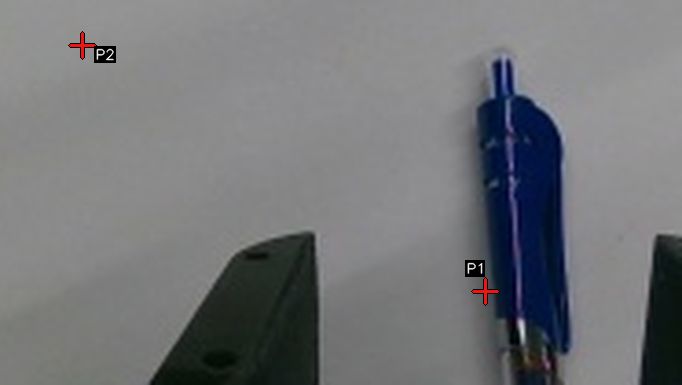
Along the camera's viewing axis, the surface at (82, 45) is 168 mm out.
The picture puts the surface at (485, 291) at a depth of 155 mm.
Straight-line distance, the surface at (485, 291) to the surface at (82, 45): 93 mm.
